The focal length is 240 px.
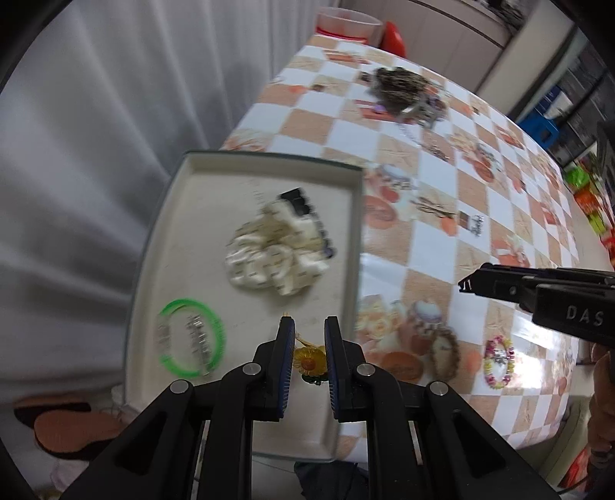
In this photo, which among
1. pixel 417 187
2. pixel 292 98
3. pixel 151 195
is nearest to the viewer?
pixel 417 187

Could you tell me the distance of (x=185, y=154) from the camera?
23.3cm

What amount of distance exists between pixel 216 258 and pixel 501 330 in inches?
14.47

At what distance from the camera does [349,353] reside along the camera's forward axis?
0.09 m

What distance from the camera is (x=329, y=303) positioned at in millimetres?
227

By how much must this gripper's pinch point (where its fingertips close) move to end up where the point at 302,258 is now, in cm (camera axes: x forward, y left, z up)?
(5.5, 0.5, 3.8)

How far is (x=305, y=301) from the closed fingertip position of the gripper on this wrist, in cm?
9.5

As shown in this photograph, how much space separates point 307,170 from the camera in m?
0.25

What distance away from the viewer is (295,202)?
24.1cm

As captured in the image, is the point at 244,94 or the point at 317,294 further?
the point at 244,94

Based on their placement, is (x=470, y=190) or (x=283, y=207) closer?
(x=283, y=207)

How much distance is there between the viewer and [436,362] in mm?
218

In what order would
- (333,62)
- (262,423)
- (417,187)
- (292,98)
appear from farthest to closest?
(333,62), (292,98), (417,187), (262,423)

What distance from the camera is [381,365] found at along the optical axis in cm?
21.5

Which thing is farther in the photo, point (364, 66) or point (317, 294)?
point (364, 66)

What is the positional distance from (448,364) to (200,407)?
25.8 cm

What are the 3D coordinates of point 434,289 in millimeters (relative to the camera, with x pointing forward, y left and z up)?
(244, -143, -30)

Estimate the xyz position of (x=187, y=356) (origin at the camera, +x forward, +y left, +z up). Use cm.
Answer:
(20.1, 12.1, -9.3)

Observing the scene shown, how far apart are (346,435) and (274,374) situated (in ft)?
0.60

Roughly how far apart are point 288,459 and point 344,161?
331 mm

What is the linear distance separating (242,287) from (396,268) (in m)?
0.16

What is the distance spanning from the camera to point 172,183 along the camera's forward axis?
8.83 inches

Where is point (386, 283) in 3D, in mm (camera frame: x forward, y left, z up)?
(241, -81, -22)

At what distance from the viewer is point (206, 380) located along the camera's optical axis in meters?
0.19

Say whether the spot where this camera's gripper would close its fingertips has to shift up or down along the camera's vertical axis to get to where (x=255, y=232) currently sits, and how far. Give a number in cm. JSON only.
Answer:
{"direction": "up", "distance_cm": 6.3}

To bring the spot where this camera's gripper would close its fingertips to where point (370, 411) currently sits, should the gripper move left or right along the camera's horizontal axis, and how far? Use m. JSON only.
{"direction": "right", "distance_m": 0.020}

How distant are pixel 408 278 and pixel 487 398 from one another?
0.676 feet
